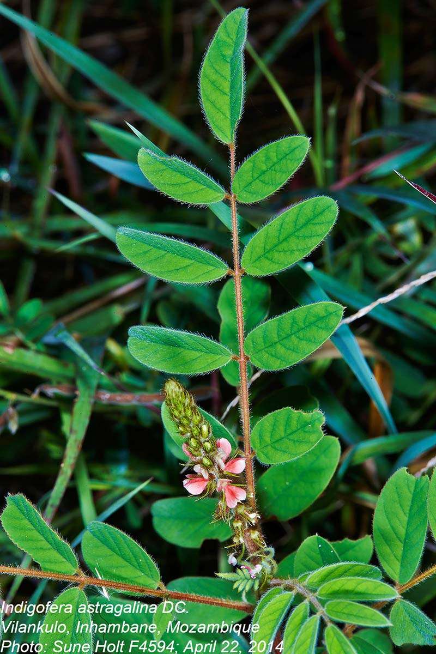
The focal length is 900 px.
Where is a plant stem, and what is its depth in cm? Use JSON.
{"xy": [242, 336], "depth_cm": 22.3}
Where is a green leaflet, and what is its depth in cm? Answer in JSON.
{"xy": [224, 76], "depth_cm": 21.4}
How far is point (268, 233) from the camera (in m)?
0.22
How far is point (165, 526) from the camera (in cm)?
24.9
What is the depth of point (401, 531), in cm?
22.1
